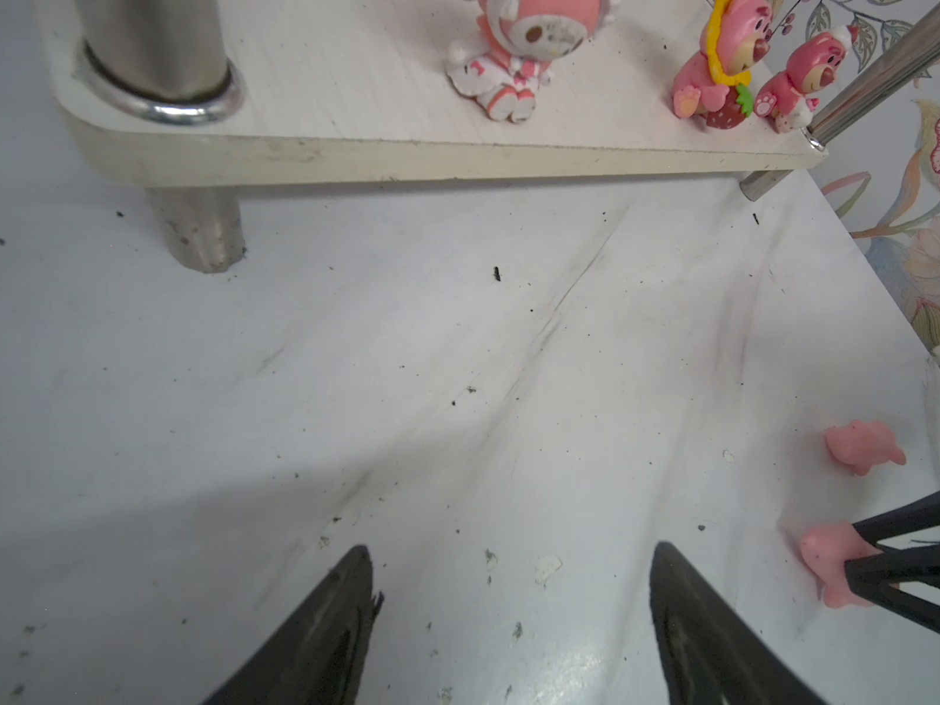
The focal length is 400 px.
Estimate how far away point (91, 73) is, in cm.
8.6
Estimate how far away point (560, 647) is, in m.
0.148
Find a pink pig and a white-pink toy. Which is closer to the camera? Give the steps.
Pink pig: at (862, 444), depth ≈ 27.0 cm
White-pink toy: at (529, 33), depth ≈ 12.1 cm
Depths: 12.1 < 27.0
Closer to the camera: white-pink toy
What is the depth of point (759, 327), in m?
0.312
